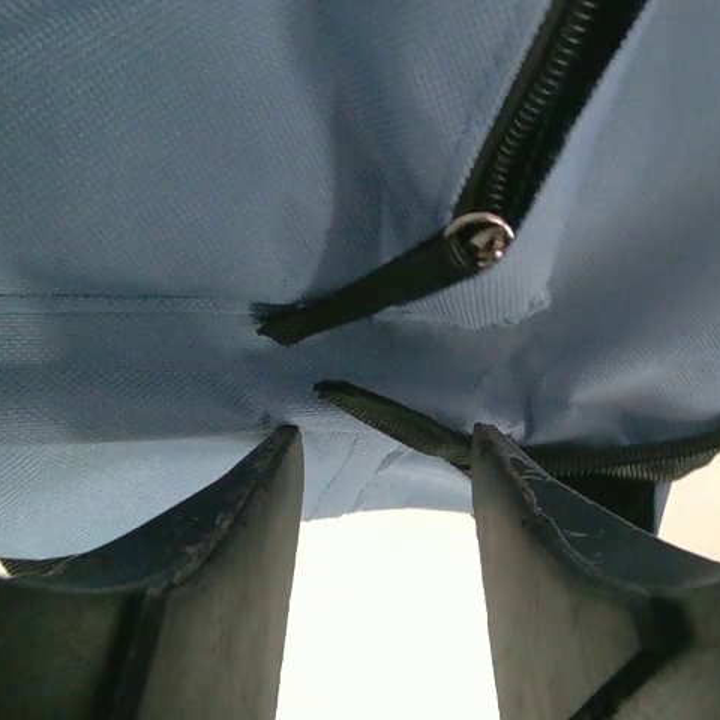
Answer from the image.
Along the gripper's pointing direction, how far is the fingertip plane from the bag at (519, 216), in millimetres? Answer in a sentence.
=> The bag at (519, 216) is 12 mm ahead.
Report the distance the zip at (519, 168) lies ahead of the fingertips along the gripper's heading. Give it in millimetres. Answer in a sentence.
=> The zip at (519, 168) is 14 mm ahead.
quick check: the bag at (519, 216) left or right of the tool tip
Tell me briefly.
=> Should be right.
